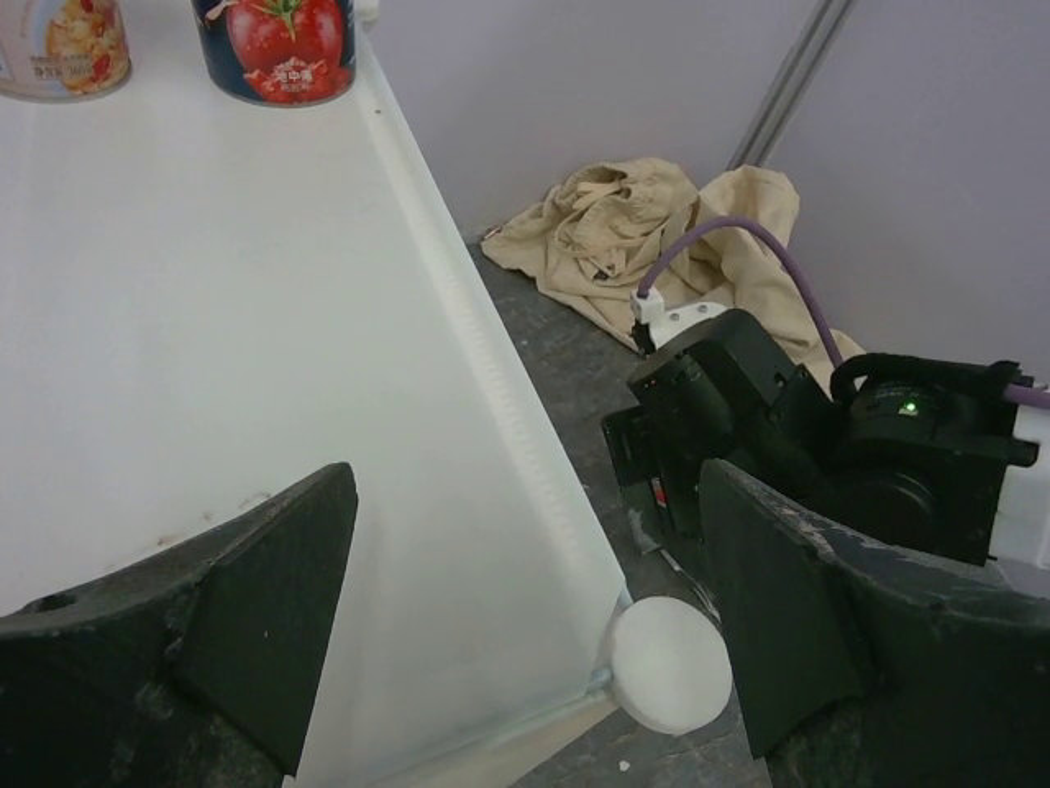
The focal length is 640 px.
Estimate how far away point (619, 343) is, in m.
0.716
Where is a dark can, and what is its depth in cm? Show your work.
Pixel: (286, 53)
Opposite edges: (204, 52), (355, 52)
Apparent size = 355 - 204 = 151 px
Physical size ~ 6.8 cm
Distance from the camera = focal length * physical size / apparent size = 640 * 6.8 / 151 = 28.8 cm
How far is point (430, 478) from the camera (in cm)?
20.0
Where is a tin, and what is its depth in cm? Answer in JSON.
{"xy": [63, 48], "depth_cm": 26.1}
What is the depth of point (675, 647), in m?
0.174
